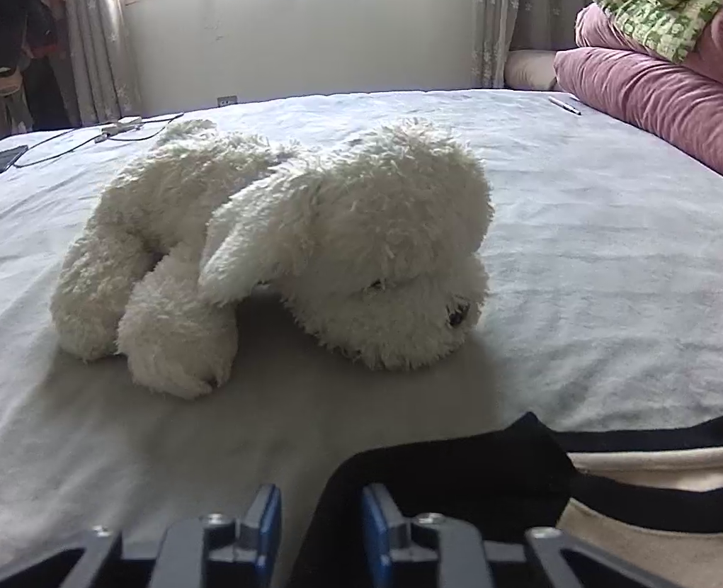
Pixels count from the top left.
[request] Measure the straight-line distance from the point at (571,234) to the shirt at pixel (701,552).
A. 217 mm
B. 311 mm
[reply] B
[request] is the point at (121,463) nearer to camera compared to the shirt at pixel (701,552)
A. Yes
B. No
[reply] B
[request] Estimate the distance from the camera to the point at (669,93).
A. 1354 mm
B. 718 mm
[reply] B
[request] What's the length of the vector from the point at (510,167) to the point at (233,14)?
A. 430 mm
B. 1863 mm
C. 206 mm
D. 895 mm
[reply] B
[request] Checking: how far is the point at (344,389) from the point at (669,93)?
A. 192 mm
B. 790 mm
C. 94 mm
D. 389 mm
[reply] B
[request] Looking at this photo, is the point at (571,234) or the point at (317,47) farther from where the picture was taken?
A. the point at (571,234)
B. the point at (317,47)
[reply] B
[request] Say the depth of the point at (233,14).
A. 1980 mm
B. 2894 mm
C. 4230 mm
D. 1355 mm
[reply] A
